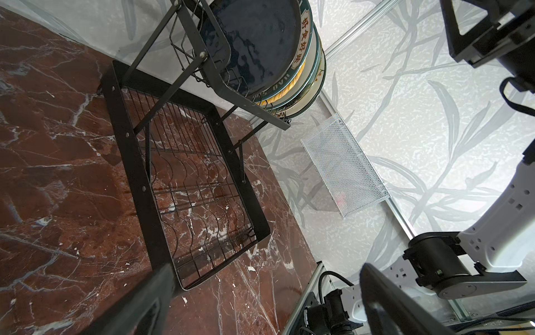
> Up-down offset from the TCP line to the black plate at (254, 43), per the wrist camera? (Unit: cm) Roughly is fine. Answer in a sentence.
In the tool frame, the up-or-down offset from the tool line to the black plate at (254, 43) is 12 centimetres up.
> quick check: the black plate at (254, 43) left or right of the tool tip
Answer in a sentence.
In the photo, the black plate at (254, 43) is found to the left of the gripper.
> Along the approach direction, how far is the black plate at (254, 43) past the fingertips? (Unit: cm) Roughly is fine. Answer in a sentence.
The along-axis distance from the fingertips to the black plate at (254, 43) works out to 32 centimetres.
